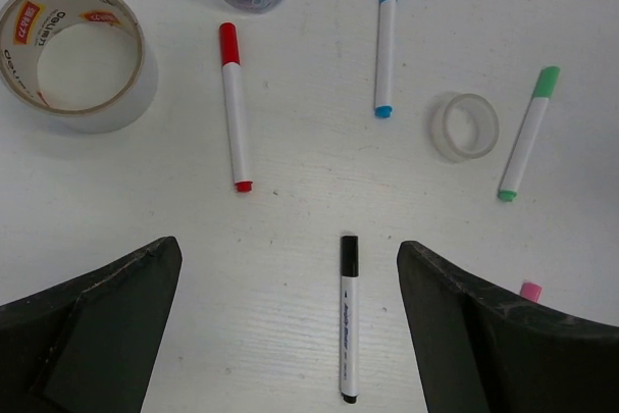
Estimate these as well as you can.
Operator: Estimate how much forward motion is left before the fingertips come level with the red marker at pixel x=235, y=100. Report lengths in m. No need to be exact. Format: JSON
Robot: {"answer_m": 0.16}
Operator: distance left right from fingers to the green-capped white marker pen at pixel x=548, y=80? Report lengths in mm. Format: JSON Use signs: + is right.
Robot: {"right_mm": 212}
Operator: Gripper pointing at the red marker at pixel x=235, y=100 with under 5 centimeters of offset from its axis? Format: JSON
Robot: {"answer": false}
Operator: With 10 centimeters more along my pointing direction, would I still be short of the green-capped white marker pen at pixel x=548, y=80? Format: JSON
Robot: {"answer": true}
